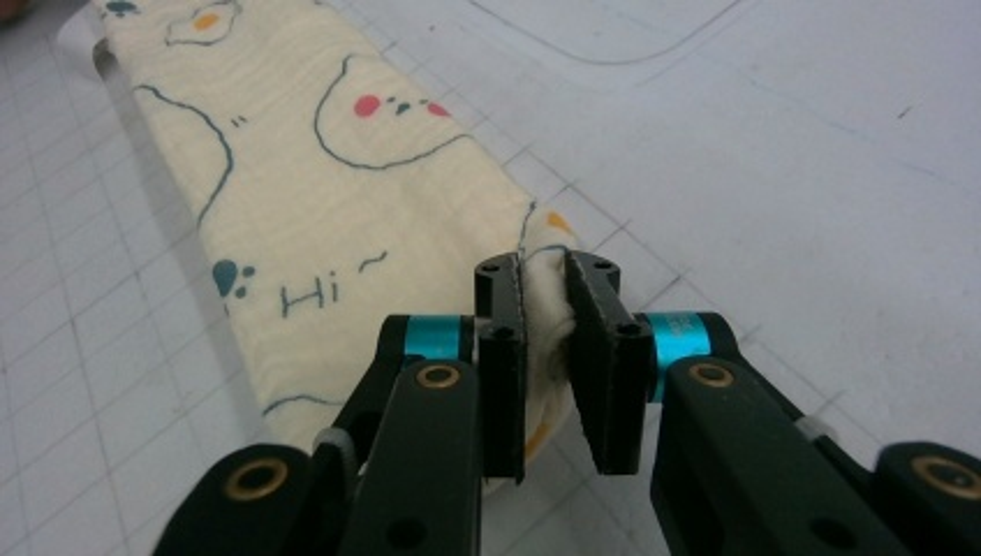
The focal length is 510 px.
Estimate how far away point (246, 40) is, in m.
0.179
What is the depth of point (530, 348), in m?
0.092
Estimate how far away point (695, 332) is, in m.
0.076
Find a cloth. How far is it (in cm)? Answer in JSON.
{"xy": [355, 202], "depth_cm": 12.5}
